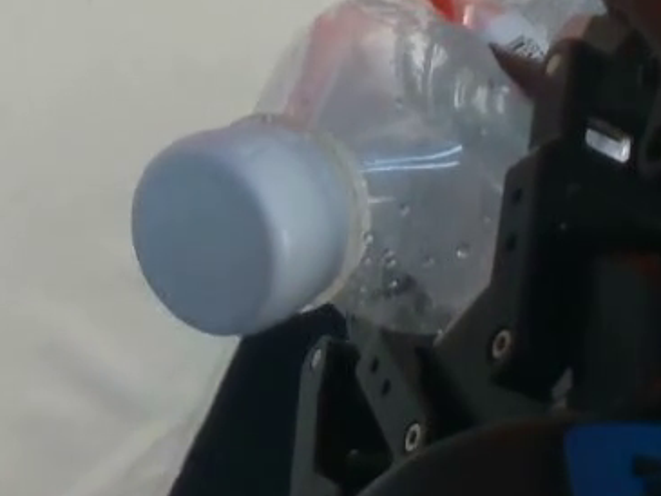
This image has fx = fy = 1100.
Find out if the spot at 124,377 is farther than 200 cm from the camera
A: Yes
B: No
B
For the spot at 221,404 and the spot at 93,344, which is farther from the camera?
A: the spot at 93,344
B: the spot at 221,404
B
what is distance between the spot at 93,344 and the spot at 221,404
A: 42.5 cm
B: 126.6 cm
C: 73.4 cm
D: 24.6 cm
D
Estimate the distance from the camera to the spot at 66,163.
A: 66.5 cm
B: 40.3 cm
C: 109.8 cm
D: 181.3 cm
A
Tell me how far into the scene the spot at 19,64 sits, measured from the camera.
A: 58.9 cm
B: 29.4 cm
A
How far from the camera would you say the spot at 270,471 is?
A: 124.8 cm
B: 268.0 cm
A
